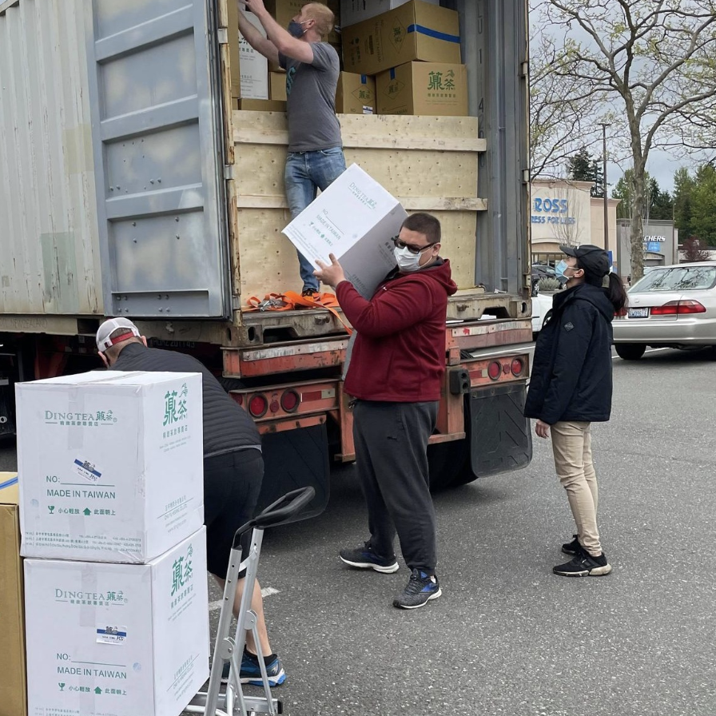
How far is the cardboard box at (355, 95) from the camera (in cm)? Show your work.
Edges: (355, 73), (355, 114)
True span ≈ 27.3 cm
Span in the image = 114 − 73 = 41 px
Focal length ≈ 890 px
Distance from the camera = focal length × true span ÷ span in the image = 890 × 27.3 ÷ 41 = 592.6 cm
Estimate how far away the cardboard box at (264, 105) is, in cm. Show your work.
Edges: (238, 104), (285, 106)
True span ≈ 28.9 cm
Span in the image = √((285 − 238)² + (106 − 104)²) = 47 px
Distance from the camera = focal length × true span ÷ span in the image = 890 × 28.9 ÷ 47 = 547.3 cm
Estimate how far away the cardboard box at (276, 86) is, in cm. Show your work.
Edges: (276, 71), (277, 101)
True span ≈ 19.3 cm
Span in the image = √((277 − 276)² + (101 − 71)²) = 30 px
Distance from the camera = focal length × true span ÷ span in the image = 890 × 19.3 ÷ 30 = 572.6 cm
